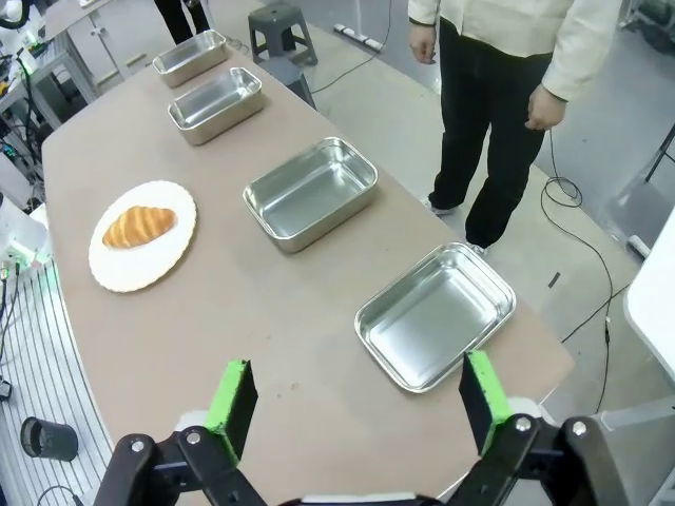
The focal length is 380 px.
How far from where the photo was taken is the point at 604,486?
2.43 inches

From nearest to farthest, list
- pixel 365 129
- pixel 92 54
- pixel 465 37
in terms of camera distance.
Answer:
pixel 465 37
pixel 365 129
pixel 92 54

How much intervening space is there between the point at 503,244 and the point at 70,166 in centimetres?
158.3

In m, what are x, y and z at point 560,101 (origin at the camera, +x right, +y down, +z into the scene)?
(0.476, -0.341, 0.667)

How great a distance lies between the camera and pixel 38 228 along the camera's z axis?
816mm

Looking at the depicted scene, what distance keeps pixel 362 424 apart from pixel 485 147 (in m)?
1.745

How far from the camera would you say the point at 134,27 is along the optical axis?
94.75 inches

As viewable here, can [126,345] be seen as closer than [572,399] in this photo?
Yes

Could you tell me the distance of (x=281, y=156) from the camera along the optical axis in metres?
0.655

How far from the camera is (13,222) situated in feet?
2.348

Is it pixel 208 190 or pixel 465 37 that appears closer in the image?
pixel 208 190

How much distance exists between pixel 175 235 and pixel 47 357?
492mm

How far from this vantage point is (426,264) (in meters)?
0.484

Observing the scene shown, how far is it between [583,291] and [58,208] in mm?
1826

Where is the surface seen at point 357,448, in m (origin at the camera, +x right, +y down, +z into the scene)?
(0.023, 0.227, 0.424)

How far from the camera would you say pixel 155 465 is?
0.275ft

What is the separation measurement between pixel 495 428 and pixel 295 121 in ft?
2.267

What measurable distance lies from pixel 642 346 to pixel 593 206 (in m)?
0.728

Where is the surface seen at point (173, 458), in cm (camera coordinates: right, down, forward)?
(-4.5, 5.4, 8.7)

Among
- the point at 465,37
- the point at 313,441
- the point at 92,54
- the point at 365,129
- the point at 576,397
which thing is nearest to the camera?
the point at 313,441

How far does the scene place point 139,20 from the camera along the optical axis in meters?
2.399

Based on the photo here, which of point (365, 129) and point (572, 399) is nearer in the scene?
point (572, 399)

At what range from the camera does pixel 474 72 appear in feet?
2.814
